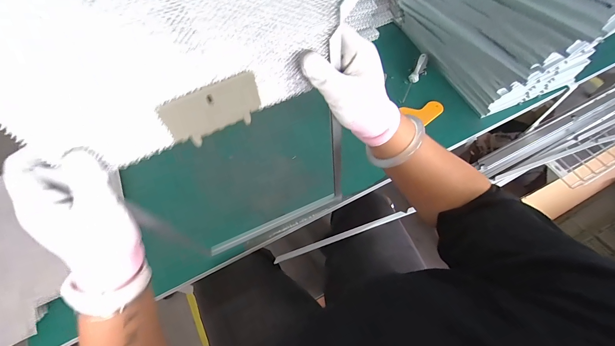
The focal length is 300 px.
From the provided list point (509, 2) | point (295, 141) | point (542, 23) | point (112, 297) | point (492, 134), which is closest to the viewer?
point (112, 297)

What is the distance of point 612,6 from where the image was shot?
440 millimetres

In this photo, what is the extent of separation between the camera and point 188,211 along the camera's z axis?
2.395ft

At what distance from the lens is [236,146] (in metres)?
0.728

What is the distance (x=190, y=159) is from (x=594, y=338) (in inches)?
28.64

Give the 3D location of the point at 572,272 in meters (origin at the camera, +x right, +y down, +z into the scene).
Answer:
(0.210, 0.079, 0.234)

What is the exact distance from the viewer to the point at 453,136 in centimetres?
76.0

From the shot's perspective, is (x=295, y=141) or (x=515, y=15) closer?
(x=515, y=15)

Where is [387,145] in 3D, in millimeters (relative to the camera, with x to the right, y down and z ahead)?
(96, -33, 353)

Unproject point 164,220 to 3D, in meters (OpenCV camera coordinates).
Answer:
(-0.344, 0.114, 0.711)

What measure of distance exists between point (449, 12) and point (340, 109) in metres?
0.520

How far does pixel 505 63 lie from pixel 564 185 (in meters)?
0.480

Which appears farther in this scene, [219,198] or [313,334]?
[219,198]

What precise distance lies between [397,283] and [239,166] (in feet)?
1.565

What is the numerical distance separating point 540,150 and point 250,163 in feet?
3.180

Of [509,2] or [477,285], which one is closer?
[477,285]

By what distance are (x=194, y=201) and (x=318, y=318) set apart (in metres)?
0.492

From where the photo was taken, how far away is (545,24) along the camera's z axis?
461 millimetres

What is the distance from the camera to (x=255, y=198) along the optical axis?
73.8cm

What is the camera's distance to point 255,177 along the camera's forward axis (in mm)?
734

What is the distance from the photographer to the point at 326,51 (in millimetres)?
274

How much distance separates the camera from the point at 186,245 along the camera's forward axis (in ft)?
2.364

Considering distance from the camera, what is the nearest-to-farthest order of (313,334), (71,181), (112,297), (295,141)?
(71,181) < (112,297) < (313,334) < (295,141)
